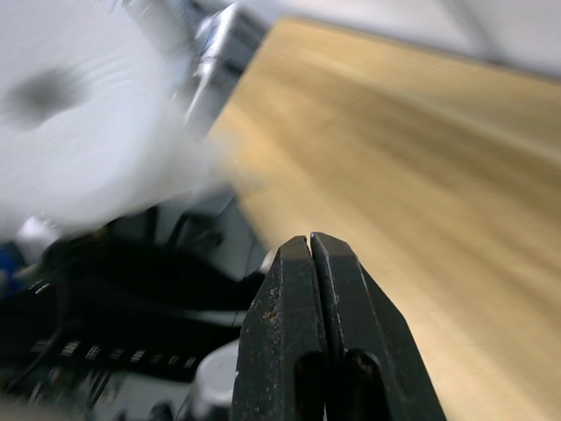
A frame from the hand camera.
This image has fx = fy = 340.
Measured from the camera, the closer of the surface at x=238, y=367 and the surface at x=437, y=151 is the surface at x=238, y=367.
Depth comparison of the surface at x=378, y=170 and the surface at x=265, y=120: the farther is the surface at x=265, y=120.
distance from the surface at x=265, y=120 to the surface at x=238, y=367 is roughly 531 mm
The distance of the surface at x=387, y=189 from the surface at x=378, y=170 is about 27 mm.
